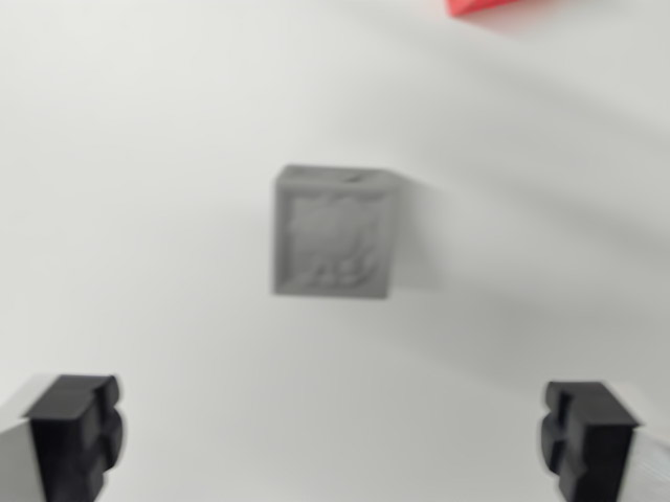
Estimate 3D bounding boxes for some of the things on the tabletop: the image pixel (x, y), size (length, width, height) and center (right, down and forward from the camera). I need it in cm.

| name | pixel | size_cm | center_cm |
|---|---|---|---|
| gray cube block | [335, 228] | [5.3, 5.3, 5.1] | [0.1, -1.2, 25.7] |

